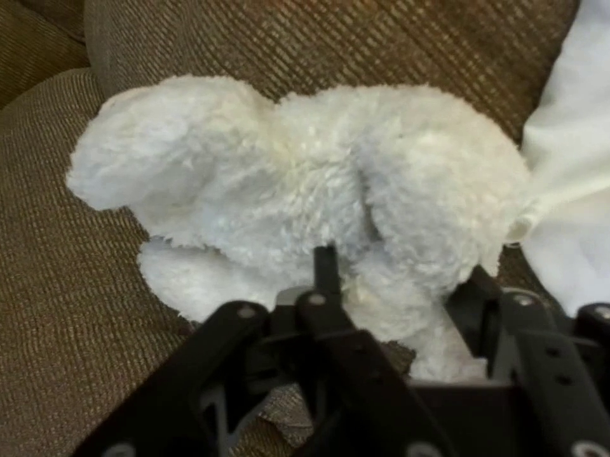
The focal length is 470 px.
- The spot at <20, 239> is how far from the camera? Report lengths in centimeters.
- 32.2 cm
- Find the distance between the toy at <273, 178> and the camera. Report lengths in centimeters.
- 14.2 cm
